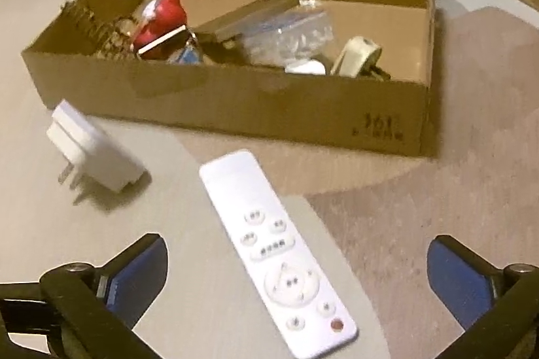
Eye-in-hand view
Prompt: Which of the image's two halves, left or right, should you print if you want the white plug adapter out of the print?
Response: Right

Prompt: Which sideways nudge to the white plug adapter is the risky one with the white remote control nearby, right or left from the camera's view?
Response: Right

